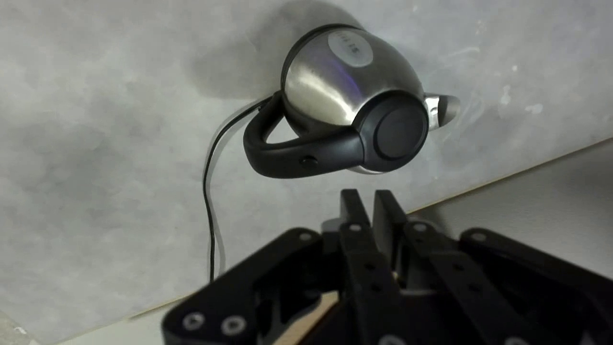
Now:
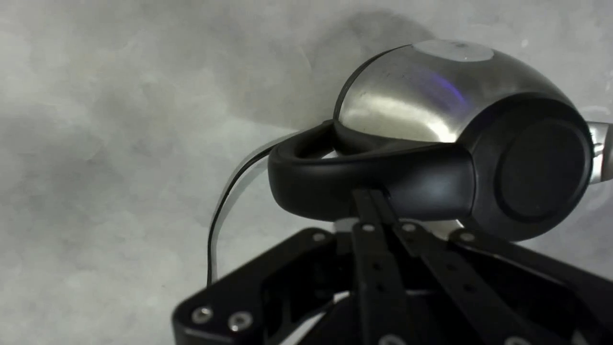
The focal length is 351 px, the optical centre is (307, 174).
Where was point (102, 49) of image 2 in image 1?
[85, 61]
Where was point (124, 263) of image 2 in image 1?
[142, 218]
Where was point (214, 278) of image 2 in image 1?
[213, 216]
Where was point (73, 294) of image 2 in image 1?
[108, 247]
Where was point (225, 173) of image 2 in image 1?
[206, 140]
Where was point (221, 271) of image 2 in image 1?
[217, 209]
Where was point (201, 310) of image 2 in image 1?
on the gripper
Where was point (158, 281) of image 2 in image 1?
[171, 226]
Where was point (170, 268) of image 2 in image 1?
[178, 215]
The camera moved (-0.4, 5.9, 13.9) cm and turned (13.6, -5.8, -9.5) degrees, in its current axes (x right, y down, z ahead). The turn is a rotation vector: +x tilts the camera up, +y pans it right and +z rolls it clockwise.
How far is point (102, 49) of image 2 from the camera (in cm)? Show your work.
In image 1: (85, 61)
Lens distortion: small
Without the rotation = (85, 61) rotated by (-13.6, 5.8, 9.5) degrees = (155, 123)
Disparity in y = 123 - 49 = 74 px
Pixels from centre = 123 - 174 = -51 px
Depth = (focal length · move down - pixels from centre · move ahead) / disparity = (351 · 5.9 - (-51) · 13.9) / 74 = (2070.9 - (-708.9)) / 74 = 2779.8 / 74 = 37.6 cm
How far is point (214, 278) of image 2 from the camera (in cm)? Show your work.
In image 1: (213, 216)
Lens distortion: small
Without the rotation = (213, 216) rotated by (-13.6, 5.8, 9.5) degrees = (233, 288)
Disparity in x = 233 - 214 = 19 px
Pixels from centre = 233 - 307 = -74 px
Depth = (focal length · move right - pixels from centre · move ahead) / disparity = (351 · (-0.4) - (-74) · 13.9) / 19 = (-140.4 - (-1028.6)) / 19 = 888.2 / 19 = 46.7 cm
